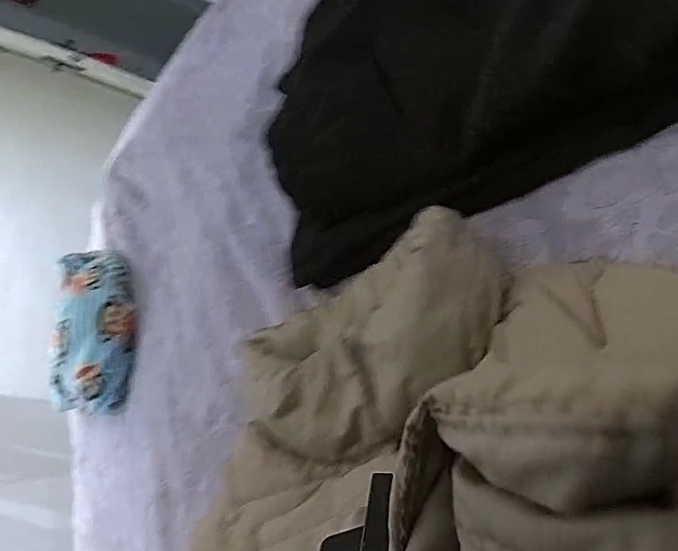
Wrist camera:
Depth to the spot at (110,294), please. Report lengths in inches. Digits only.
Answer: 32.7
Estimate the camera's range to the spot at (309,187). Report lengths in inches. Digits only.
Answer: 17.1
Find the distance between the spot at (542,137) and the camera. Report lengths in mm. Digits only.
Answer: 321
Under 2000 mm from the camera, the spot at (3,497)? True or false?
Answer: true
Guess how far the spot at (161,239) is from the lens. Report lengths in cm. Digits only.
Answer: 84.1
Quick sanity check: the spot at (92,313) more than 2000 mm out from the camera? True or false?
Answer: false
